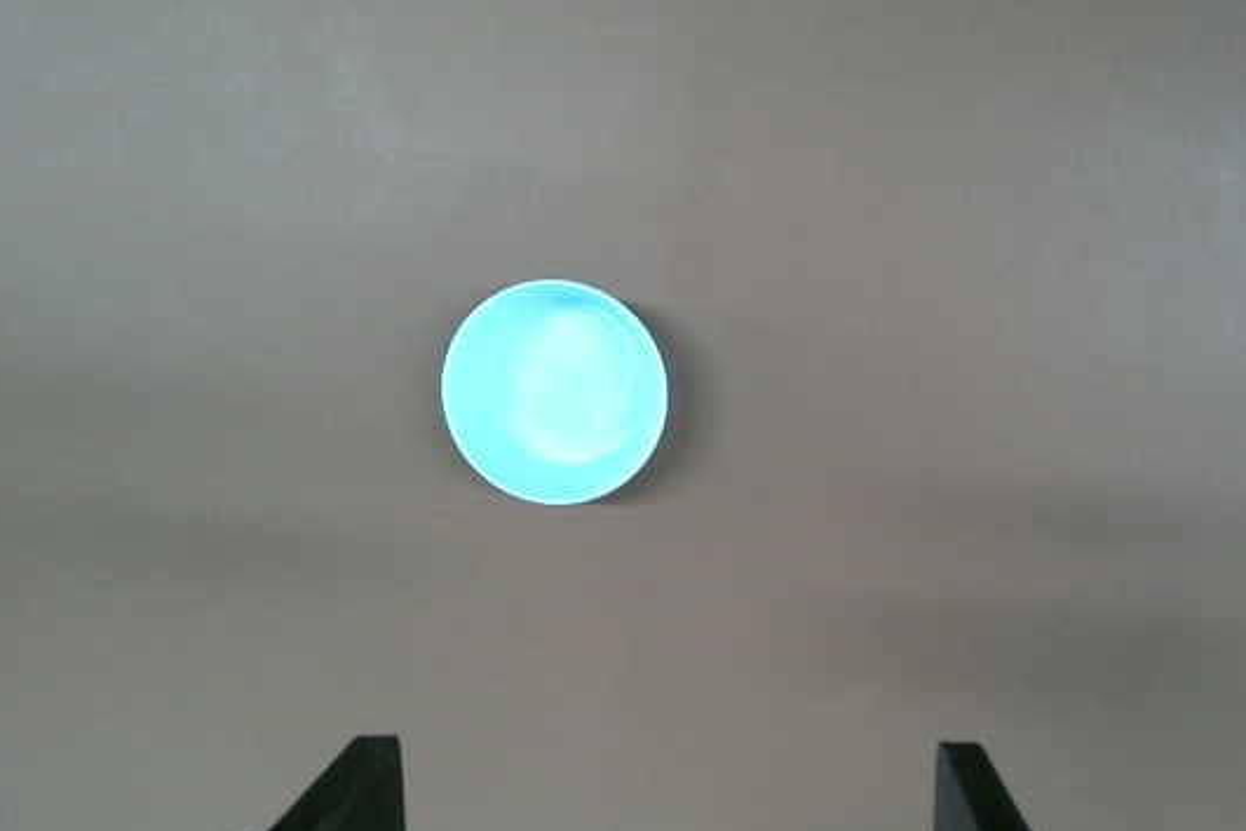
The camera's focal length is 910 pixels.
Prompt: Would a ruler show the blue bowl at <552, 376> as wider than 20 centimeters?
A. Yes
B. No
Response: B

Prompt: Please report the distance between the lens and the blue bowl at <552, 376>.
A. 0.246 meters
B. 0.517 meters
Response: B

